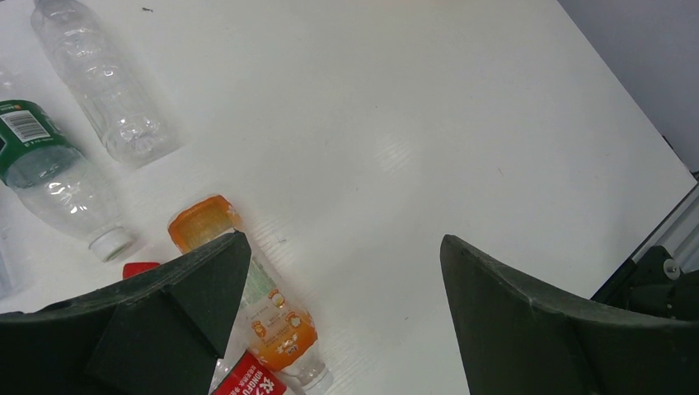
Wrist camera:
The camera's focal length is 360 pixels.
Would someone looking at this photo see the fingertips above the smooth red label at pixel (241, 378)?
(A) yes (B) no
(A) yes
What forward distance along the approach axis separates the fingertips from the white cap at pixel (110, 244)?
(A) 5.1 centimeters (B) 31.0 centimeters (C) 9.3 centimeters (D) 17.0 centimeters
(C) 9.3 centimeters
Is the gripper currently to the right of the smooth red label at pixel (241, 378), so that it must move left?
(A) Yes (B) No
(A) Yes
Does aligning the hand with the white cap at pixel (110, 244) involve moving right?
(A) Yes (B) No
(B) No
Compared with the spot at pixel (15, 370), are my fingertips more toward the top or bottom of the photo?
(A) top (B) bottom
(A) top
